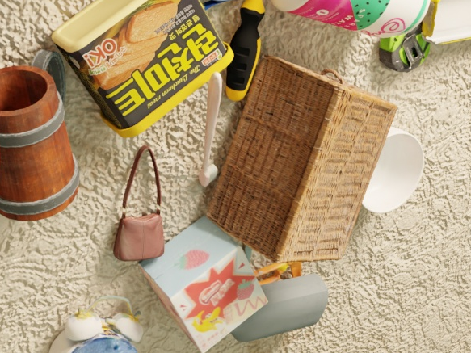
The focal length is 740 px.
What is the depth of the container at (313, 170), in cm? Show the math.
Opposite edges: (332, 70), (265, 256)
Real size across the line of sight ≈ 20.6 cm
Size in pixels = sqrt((332 - 265)^2 + (256 - 70)^2) = 198 px
Distance = focal length * real size / size in pixels = 740 * 20.6 / 198 = 77.0 cm
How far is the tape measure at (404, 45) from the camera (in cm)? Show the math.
Opposite edges: (379, 61), (429, 42)
Real size across the line of sight ≈ 6.1 cm
Size in pixels = sqrt((429 - 379)^2 + (61 - 42)^2) = 53 px
Distance = focal length * real size / size in pixels = 740 * 6.1 / 53 = 85.2 cm
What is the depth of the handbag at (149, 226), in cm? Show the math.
Opposite edges: (140, 146), (140, 261)
Real size across the line of sight ≈ 11.7 cm
Size in pixels = 261 - 146 = 115 px
Distance = focal length * real size / size in pixels = 740 * 11.7 / 115 = 75.3 cm
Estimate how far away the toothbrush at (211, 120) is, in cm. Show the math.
Opposite edges: (218, 72), (207, 186)
Real size across the line of sight ≈ 11.2 cm
Size in pixels = sqrt((218 - 207)^2 + (186 - 72)^2) = 115 px
Distance = focal length * real size / size in pixels = 740 * 11.2 / 115 = 72.1 cm
